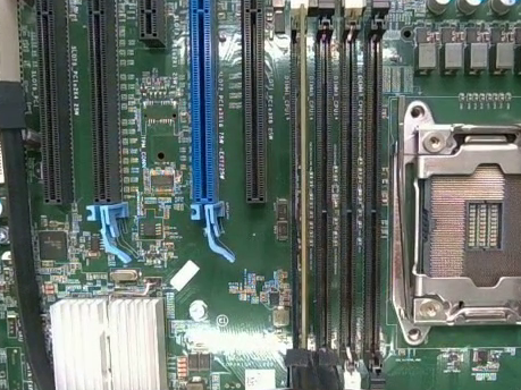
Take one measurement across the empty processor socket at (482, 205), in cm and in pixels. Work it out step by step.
Actual size ≈ 8.3 cm
Edges: (482, 126), (482, 323)
Size in the image = 323 - 126 = 197 px
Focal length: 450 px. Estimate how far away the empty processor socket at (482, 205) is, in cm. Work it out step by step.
Depth = focal length * actual size / size in the image = 450 * 8.3 / 197 = 19.0 cm
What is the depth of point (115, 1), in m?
0.183
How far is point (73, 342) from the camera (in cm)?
18.1
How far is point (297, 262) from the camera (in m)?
0.190
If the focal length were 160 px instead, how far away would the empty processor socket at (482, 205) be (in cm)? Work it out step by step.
Depth = focal length * actual size / size in the image = 160 * 8.3 / 197 = 6.7 cm
